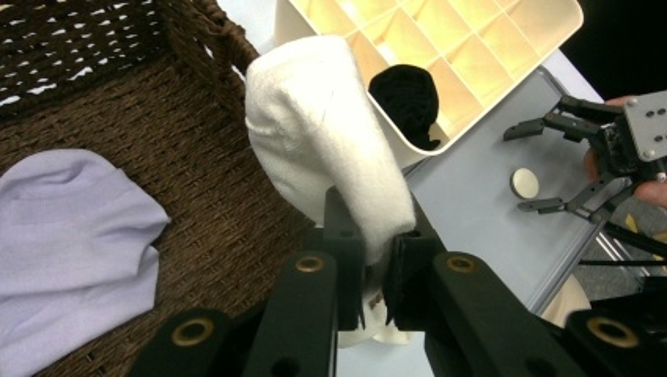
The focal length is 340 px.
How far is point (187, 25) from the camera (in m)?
0.228
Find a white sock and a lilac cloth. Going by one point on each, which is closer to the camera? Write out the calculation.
White sock: pixel (323, 124), depth ~ 8.4 cm
Lilac cloth: pixel (62, 242), depth ~ 22.6 cm
Comparison: 8.4 < 22.6
Closer: white sock
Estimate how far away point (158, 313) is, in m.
0.246
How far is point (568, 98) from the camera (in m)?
0.347
